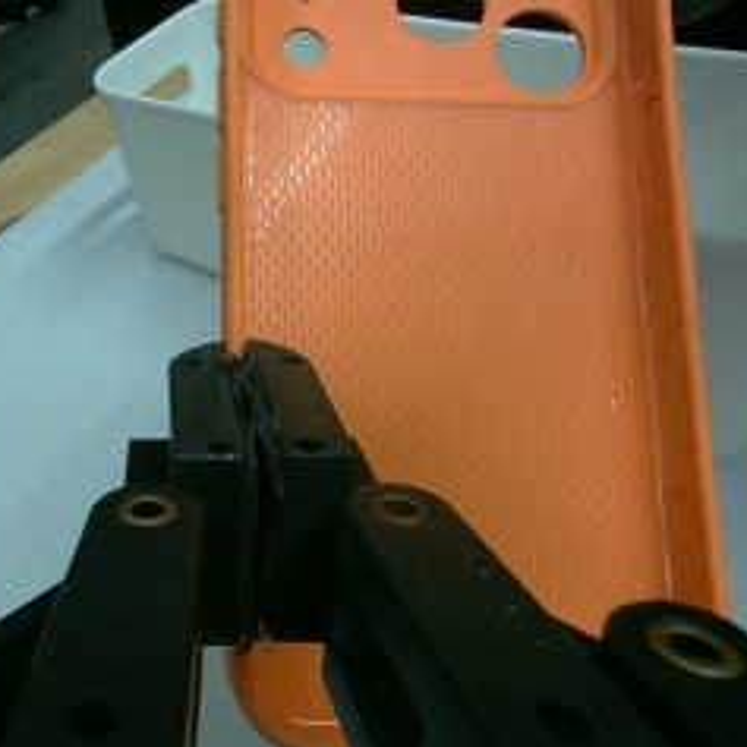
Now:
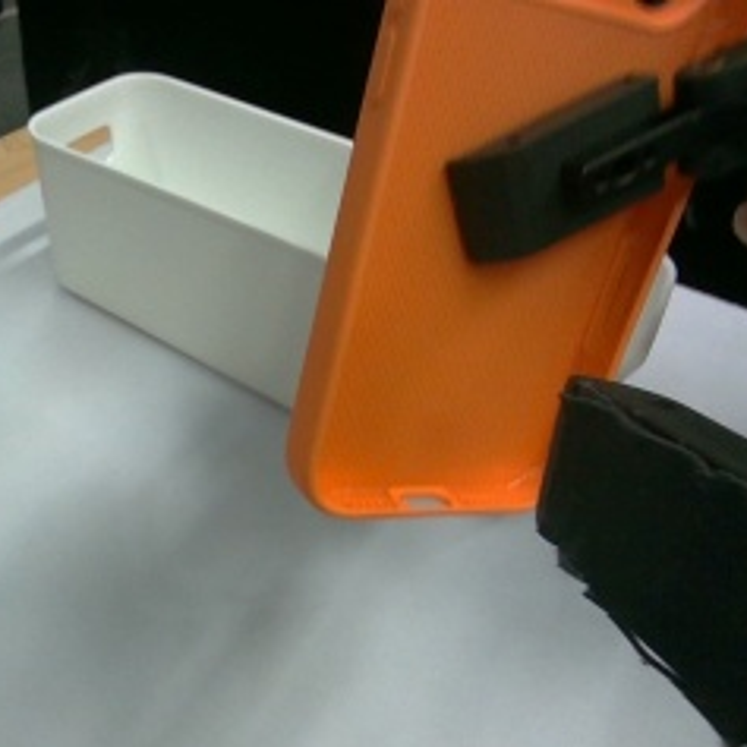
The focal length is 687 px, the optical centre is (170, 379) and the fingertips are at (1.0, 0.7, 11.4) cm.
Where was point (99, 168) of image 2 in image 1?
[178, 112]
